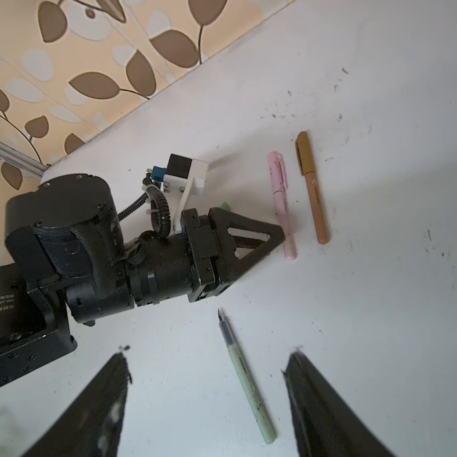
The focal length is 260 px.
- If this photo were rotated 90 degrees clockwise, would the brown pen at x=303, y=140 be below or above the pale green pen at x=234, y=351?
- below
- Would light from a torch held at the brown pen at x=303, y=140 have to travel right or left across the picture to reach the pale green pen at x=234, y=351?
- left
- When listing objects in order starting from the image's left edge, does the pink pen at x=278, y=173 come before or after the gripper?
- after
